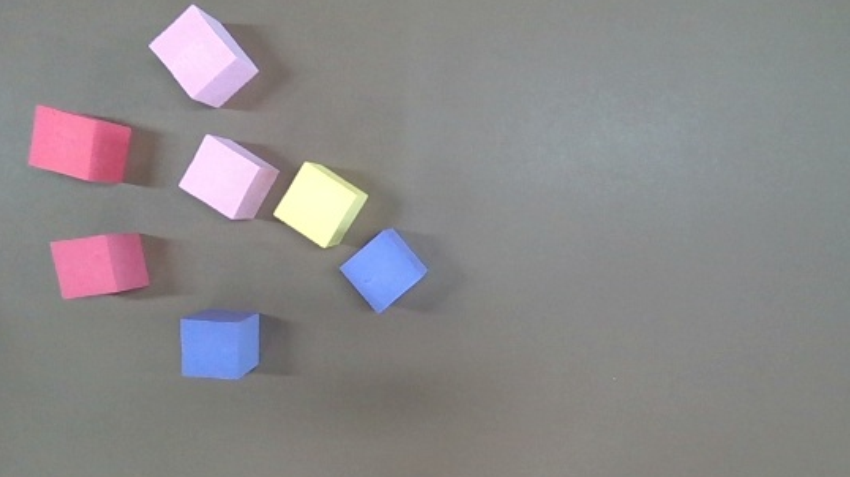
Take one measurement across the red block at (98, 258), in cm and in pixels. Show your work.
True size ≈ 6.0 cm
Edge pixels: (95, 235), (104, 295)
Size in the image = √((104 − 95)² + (295 − 235)²) = 61 px
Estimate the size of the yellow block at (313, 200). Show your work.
True size ≈ 6.6 cm
Edge pixels: (291, 186), (349, 223)
Size in the image = √((349 − 291)² + (223 − 186)²) = 69 px
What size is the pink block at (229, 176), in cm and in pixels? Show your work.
True size ≈ 6.6 cm
Edge pixels: (212, 206), (246, 148)
Size in the image = √((246 − 212)² + (206 − 148)²) = 67 px
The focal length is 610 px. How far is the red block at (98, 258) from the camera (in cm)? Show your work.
Depth = focal length × true size / size in the image = 610 × 6.0 / 61 = 60.0 cm
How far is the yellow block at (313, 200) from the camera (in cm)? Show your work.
Depth = focal length × true size / size in the image = 610 × 6.6 / 69 = 58.3 cm
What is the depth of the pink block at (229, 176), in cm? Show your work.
Depth = focal length × true size / size in the image = 610 × 6.6 / 67 = 60.1 cm
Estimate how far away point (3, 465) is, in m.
0.71
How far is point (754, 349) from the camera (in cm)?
66.7
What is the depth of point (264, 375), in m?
0.69
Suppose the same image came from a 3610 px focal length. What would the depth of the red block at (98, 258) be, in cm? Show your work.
Depth = focal length × true size / size in the image = 3610 × 6.0 / 61 = 355.1 cm
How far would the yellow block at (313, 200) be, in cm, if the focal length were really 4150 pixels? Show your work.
Depth = focal length × true size / size in the image = 4150 × 6.6 / 69 = 397.0 cm
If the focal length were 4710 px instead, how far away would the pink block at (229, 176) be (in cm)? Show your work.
Depth = focal length × true size / size in the image = 4710 × 6.6 / 67 = 464.0 cm
